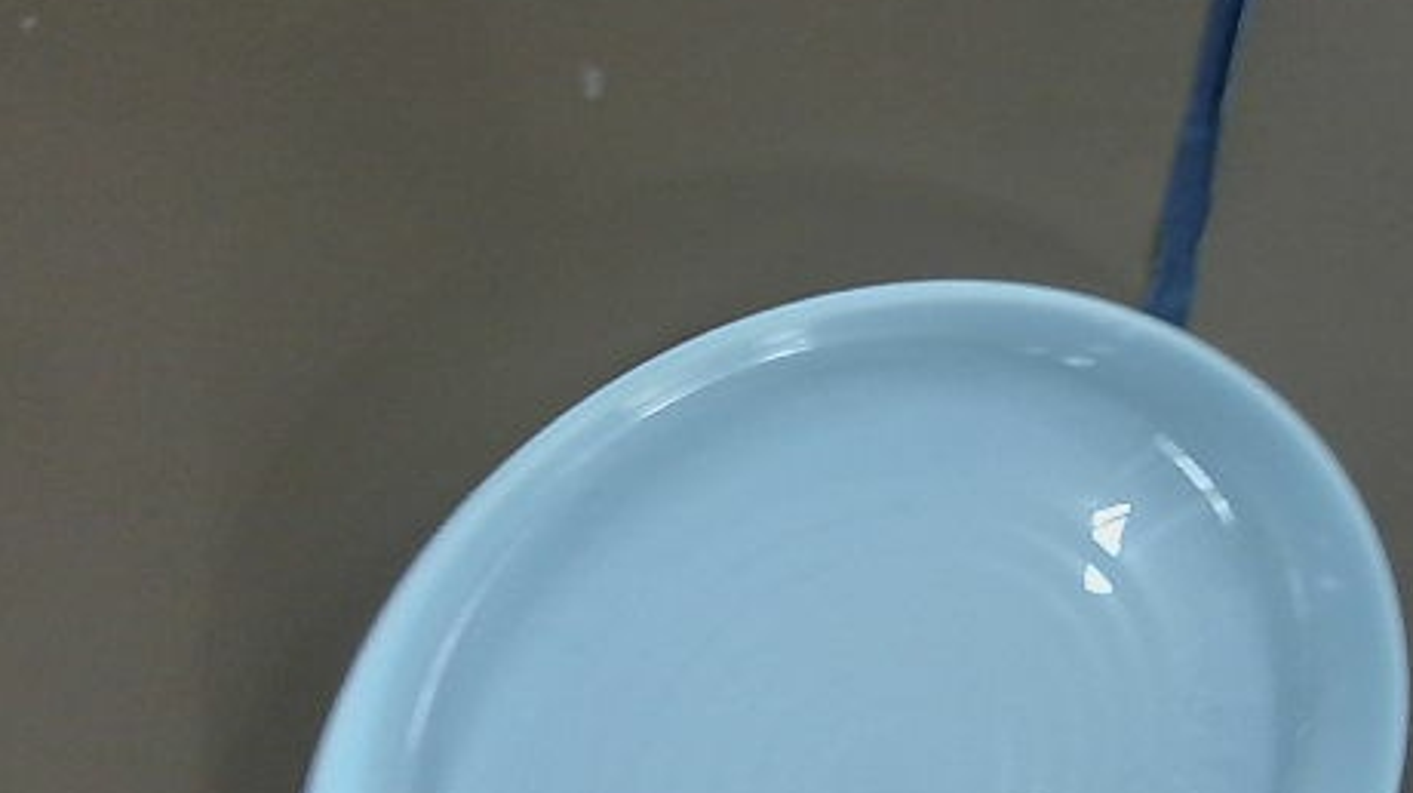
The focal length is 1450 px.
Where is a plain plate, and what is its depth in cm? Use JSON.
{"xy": [889, 717], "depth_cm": 25.3}
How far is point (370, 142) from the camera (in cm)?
21.2
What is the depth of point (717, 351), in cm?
22.3
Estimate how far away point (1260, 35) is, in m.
0.24
